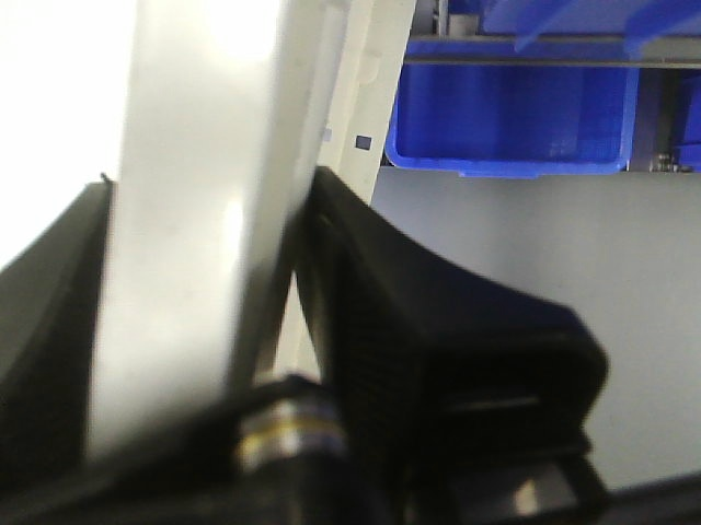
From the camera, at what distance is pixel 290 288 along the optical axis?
0.12 m

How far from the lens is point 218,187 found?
85 mm

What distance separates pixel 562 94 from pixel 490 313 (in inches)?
44.20

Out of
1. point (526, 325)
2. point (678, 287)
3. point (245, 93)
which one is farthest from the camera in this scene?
point (678, 287)

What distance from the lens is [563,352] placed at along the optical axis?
2.41 inches

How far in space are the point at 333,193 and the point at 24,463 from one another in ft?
0.22

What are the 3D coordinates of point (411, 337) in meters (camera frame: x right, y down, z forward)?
(0.007, 0.011, 0.063)

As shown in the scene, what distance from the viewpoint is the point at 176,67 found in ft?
0.27

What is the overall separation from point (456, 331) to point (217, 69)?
0.174 feet

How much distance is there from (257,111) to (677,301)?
1.07 meters

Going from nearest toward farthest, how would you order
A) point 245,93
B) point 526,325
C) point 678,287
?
point 526,325, point 245,93, point 678,287

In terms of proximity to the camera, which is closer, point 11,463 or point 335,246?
point 11,463

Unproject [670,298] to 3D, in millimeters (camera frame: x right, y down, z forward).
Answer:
(575, 95, 963)

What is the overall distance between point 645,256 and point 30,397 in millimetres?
1065

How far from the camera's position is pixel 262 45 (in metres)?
0.08

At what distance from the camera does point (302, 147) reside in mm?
100

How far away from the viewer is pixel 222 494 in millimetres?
53

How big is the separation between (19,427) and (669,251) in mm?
1088

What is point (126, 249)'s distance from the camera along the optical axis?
0.08m

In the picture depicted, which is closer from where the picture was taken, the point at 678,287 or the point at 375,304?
the point at 375,304

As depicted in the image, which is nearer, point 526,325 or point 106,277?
point 526,325

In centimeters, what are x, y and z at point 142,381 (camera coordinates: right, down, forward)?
(-3.0, 2.0, 8.0)

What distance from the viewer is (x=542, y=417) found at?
65mm
